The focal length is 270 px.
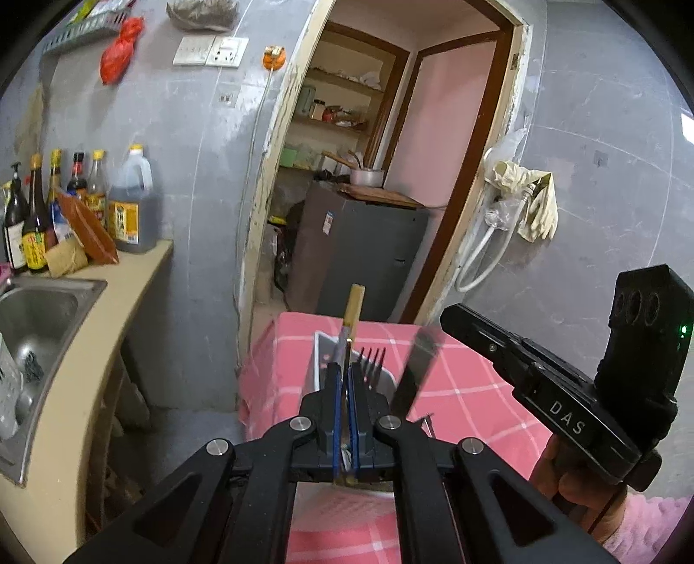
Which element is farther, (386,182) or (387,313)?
(386,182)

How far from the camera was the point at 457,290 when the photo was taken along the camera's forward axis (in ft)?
3.016

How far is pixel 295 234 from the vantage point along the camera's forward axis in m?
1.659

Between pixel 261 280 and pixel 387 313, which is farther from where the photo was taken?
pixel 261 280

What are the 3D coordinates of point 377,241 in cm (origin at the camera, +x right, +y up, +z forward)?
(15.9, 28.7, 122.6)

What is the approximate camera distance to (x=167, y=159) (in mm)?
469

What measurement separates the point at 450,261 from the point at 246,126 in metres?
0.820

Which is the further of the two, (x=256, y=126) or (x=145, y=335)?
(x=145, y=335)

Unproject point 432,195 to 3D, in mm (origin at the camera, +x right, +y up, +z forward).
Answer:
(471, 565, 1283)

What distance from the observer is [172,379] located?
0.827 metres

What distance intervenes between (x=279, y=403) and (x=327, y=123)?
192.2cm

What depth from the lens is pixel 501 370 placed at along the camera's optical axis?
123 millimetres

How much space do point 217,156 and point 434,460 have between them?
2.240 feet

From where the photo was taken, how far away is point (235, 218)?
62.4 centimetres

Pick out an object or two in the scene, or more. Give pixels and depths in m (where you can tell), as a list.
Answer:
- flat dark blade [412, 373]
- gold-tipped handle [352, 319]
- pink checked cloth [460, 391]: 0.419 m
- fork [374, 362]

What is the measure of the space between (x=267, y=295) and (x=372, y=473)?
1.775 metres

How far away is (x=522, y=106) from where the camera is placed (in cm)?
62.0

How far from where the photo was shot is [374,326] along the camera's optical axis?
1.641ft
